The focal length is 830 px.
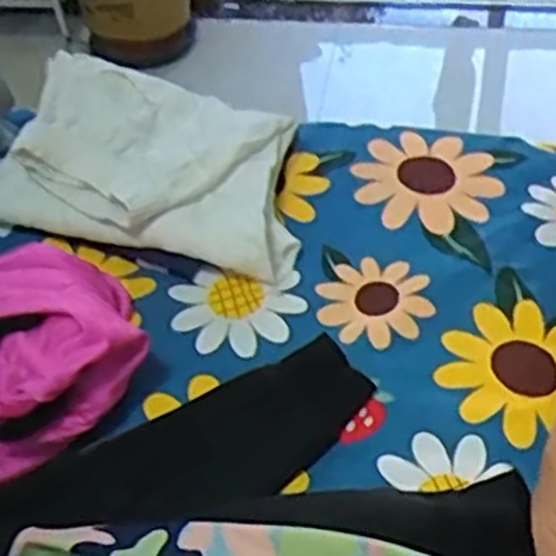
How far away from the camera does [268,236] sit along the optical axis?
781 mm

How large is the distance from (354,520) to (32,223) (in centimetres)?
49.1

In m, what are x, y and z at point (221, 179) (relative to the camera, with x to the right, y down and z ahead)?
(-0.056, -0.098, 0.839)

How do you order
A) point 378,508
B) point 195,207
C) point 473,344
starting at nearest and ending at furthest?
point 378,508
point 473,344
point 195,207

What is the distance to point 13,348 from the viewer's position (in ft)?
2.20

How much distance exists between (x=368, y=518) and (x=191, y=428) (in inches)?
7.01

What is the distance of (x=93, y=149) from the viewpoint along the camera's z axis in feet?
2.79

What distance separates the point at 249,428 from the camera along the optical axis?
66.9cm

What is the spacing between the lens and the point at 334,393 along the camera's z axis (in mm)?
685

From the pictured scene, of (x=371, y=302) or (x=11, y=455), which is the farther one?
(x=371, y=302)

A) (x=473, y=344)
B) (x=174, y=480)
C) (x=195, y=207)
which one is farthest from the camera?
(x=195, y=207)

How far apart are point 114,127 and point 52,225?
118 millimetres

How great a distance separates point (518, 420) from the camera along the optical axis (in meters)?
0.67

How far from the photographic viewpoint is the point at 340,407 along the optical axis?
2.244 feet

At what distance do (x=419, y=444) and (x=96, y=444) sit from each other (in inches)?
10.24

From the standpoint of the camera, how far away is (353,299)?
783 mm

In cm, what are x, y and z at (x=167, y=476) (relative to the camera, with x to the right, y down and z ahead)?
(-8.4, 15.2, 64.6)

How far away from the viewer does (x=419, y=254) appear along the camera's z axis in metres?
0.81

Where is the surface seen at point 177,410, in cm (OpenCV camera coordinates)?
(-8.3, 11.0, 70.1)

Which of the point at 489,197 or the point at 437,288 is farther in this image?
the point at 489,197

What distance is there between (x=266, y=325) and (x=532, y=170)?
1.171 ft

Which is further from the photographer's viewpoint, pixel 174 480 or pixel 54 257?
pixel 54 257

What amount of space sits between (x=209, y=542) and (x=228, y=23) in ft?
6.93
